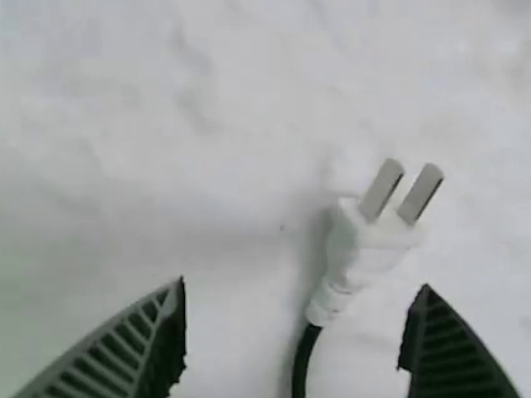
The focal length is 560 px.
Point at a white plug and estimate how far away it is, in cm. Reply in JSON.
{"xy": [373, 234], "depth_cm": 14.0}
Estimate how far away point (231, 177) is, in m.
0.15
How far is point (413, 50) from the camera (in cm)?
13.4
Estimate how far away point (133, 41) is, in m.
0.13
